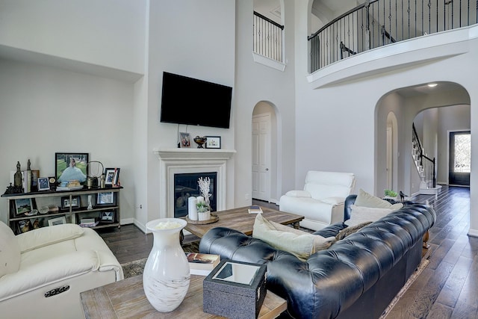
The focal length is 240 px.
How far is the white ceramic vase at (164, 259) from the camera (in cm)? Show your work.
Endpoints: (166, 217), (166, 312)
Real size ≈ 35.9 cm
Size in the image = 312 - 217 = 95 px
Distance = focal length * real size / size in the image = 240 * 35.9 / 95 = 90.7 cm
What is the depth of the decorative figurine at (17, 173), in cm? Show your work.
Endpoints: (18, 161), (18, 188)
Real size ≈ 36.1 cm
Size in the image = 188 - 161 = 27 px
Distance = focal length * real size / size in the image = 240 * 36.1 / 27 = 320.9 cm
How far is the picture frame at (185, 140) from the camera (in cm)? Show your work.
Endpoints: (185, 132), (185, 147)
Real size ≈ 26.0 cm
Size in the image = 147 - 132 = 15 px
Distance = focal length * real size / size in the image = 240 * 26.0 / 15 = 416.0 cm
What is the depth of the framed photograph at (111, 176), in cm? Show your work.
Endpoints: (112, 167), (112, 186)
Real size ≈ 31.2 cm
Size in the image = 186 - 167 = 19 px
Distance = focal length * real size / size in the image = 240 * 31.2 / 19 = 394.1 cm
